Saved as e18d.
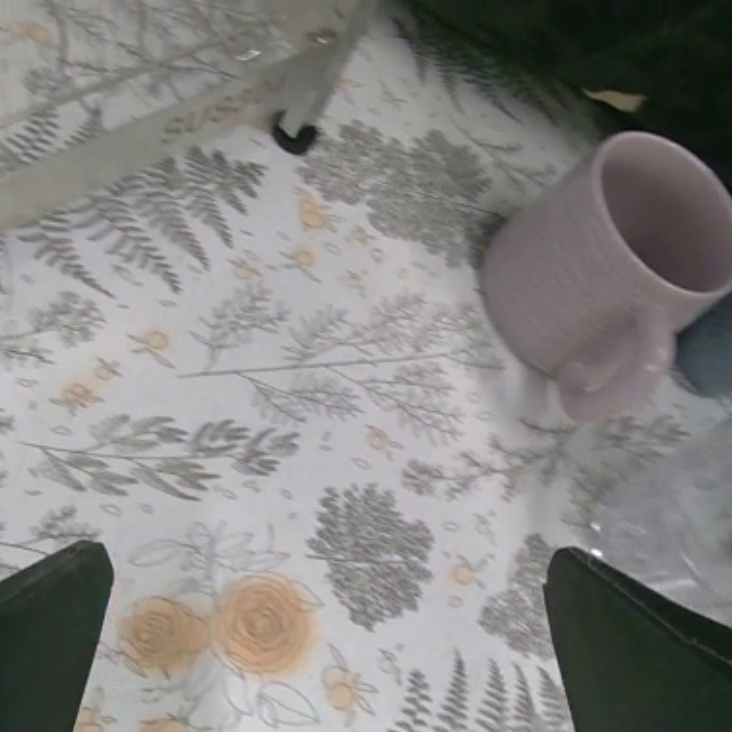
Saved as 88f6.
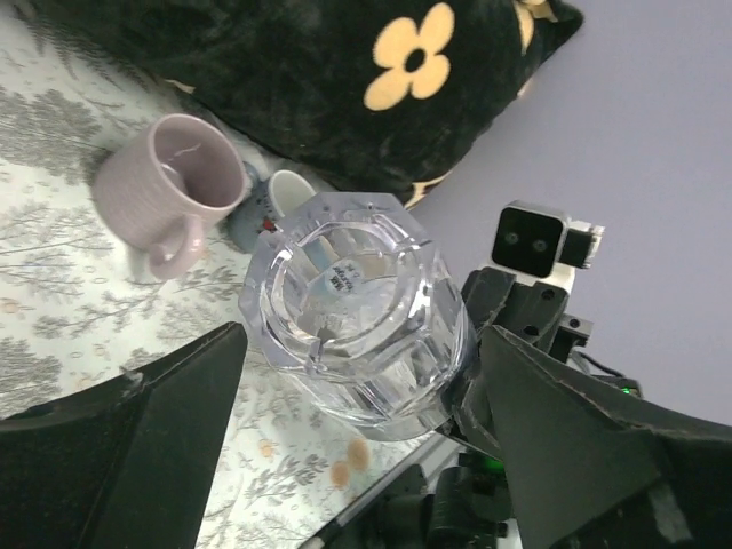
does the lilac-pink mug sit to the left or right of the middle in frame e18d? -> Right.
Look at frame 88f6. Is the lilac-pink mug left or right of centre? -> Left.
